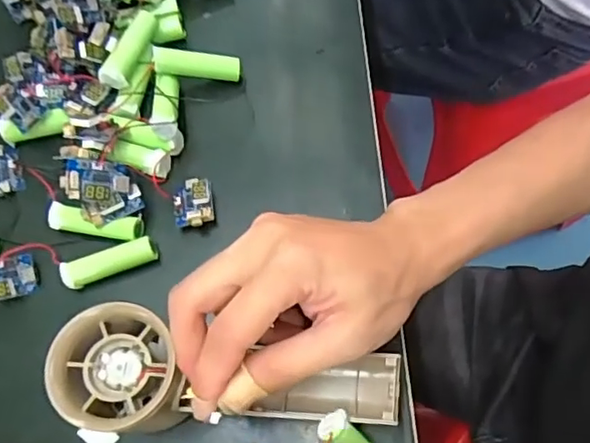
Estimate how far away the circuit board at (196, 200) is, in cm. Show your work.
Opposite edges: (193, 177), (193, 228)
Physical size ~ 2.9 cm
Size in pixels = 228 - 177 = 51 px
Focal length ~ 570 px
Depth = focal length * physical size / size in pixels = 570 * 2.9 / 51 = 32.4 cm
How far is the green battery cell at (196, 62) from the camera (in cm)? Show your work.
Opposite edges: (151, 59), (241, 71)
Physical size ~ 5.5 cm
Size in pixels = sqrt((241 - 151)**2 + (71 - 59)**2) = 91 px
Depth = focal length * physical size / size in pixels = 570 * 5.5 / 91 = 34.5 cm
